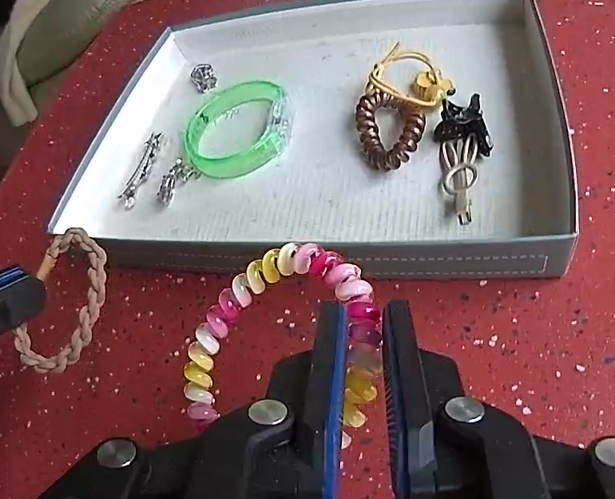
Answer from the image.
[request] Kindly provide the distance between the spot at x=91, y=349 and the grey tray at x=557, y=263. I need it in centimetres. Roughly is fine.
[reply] roughly 25 centimeters
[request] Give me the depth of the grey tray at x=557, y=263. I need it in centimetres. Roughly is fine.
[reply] roughly 19 centimeters
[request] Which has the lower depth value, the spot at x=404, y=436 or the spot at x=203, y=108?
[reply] the spot at x=404, y=436
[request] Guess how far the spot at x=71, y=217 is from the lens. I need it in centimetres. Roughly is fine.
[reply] roughly 29 centimeters
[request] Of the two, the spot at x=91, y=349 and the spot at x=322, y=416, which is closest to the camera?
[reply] the spot at x=322, y=416
